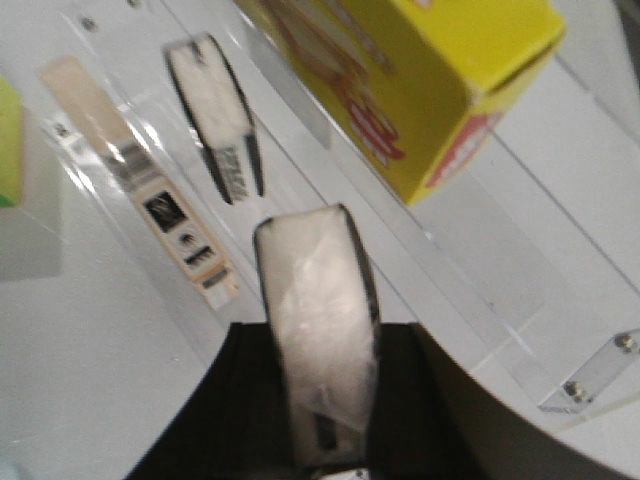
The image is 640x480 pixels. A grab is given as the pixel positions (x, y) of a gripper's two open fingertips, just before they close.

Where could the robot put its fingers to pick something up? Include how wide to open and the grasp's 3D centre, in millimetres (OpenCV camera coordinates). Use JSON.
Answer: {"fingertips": [[168, 141], [263, 109]], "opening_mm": 51, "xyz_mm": [-51, -53, 253]}

